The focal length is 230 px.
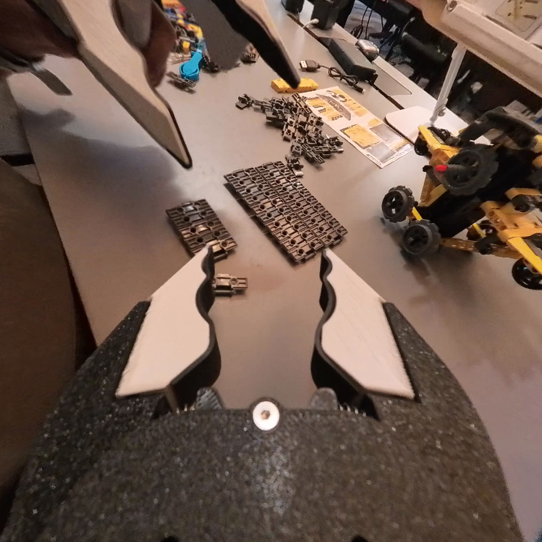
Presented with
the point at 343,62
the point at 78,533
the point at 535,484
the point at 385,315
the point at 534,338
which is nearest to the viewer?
the point at 78,533

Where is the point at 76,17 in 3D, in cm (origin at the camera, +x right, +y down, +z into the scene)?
(-8.8, -11.5, 10.3)

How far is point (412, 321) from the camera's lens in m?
0.212

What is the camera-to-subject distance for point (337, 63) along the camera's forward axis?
1.635 ft

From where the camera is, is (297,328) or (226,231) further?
(226,231)

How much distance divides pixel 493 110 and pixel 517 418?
0.246m

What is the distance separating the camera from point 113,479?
0.140 feet

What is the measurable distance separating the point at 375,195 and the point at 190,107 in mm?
263

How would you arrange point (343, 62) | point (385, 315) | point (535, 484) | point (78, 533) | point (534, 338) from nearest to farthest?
point (78, 533) < point (385, 315) < point (535, 484) < point (534, 338) < point (343, 62)

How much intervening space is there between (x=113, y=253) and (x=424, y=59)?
2.359 m

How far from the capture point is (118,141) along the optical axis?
0.762 ft

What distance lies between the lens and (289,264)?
20.9 centimetres

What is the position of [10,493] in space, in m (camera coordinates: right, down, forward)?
(-0.103, 0.088, 0.090)

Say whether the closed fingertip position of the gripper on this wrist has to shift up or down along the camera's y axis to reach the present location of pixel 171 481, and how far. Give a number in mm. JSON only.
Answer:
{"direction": "down", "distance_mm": 54}

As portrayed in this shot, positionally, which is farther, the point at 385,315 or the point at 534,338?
the point at 534,338

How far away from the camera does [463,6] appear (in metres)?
0.283

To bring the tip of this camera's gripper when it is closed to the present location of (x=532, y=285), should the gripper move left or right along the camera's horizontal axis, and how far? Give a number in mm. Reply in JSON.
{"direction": "right", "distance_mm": 222}

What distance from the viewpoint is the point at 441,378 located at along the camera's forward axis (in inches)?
2.51

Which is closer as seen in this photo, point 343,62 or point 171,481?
point 171,481

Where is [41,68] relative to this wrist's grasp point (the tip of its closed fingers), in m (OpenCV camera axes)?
(-0.251, -0.207, 0.096)

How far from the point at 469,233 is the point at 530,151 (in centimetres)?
12.2

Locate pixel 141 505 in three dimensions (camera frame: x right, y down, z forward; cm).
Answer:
(-2.3, 4.1, 4.0)

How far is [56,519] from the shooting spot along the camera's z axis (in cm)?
4.0

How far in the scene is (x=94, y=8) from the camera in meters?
0.106

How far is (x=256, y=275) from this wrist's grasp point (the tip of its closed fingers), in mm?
48

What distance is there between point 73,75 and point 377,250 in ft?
1.309

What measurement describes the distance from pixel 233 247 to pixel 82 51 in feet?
0.452
